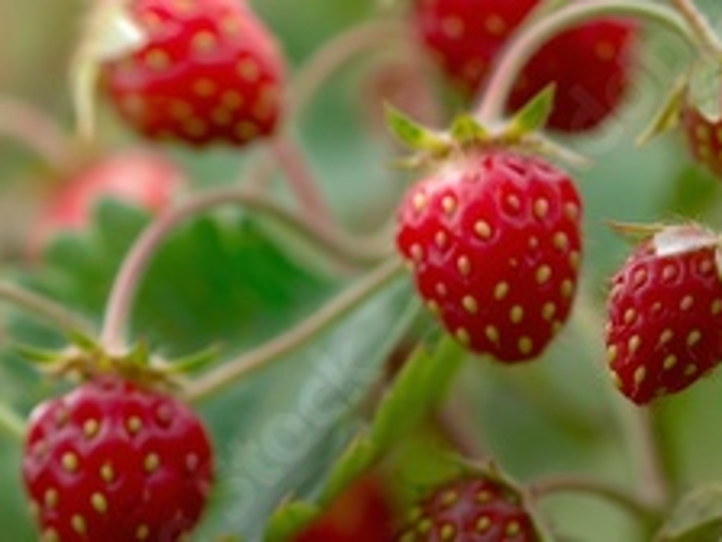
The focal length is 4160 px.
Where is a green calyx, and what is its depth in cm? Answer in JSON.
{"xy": [481, 133], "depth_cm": 27.4}
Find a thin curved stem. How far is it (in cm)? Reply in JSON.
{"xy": [191, 211], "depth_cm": 29.9}
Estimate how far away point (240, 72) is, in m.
0.310
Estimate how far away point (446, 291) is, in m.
0.268
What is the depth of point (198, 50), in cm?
31.1
